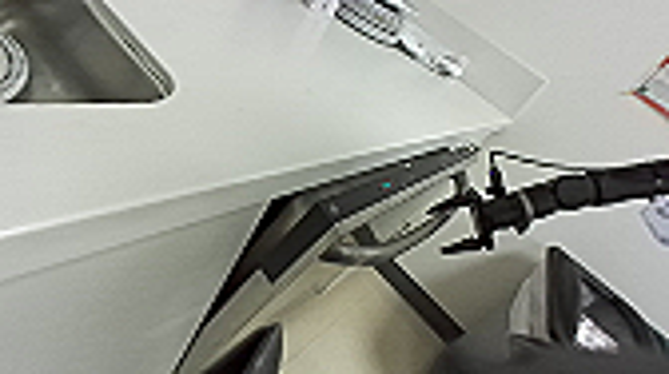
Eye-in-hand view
Please report the distance between the lens and the spot at pixel (519, 145). [millimetres]
Answer: Roughly 1294 mm.
Depth-wise, which is further back, the spot at pixel (193, 320) or the spot at pixel (475, 69)?
Answer: The spot at pixel (475, 69), by depth.
Distance of the spot at pixel (25, 41) relative to the spot at pixel (519, 145) (millimetres)?
Answer: Around 1347 mm, point to point.
Is the spot at pixel (444, 340) less than 800 mm out from the lens? Write 1 for yes and 0 for no.
Answer: 0
Looking at this photo, is the spot at pixel (659, 121) or the spot at pixel (25, 41) farther from where the picture was taken?
Answer: The spot at pixel (659, 121) lies farther out.
Along the viewing direction, how far away is the spot at pixel (352, 212) (millimetres)?
Answer: It's roughly 449 mm from the lens.
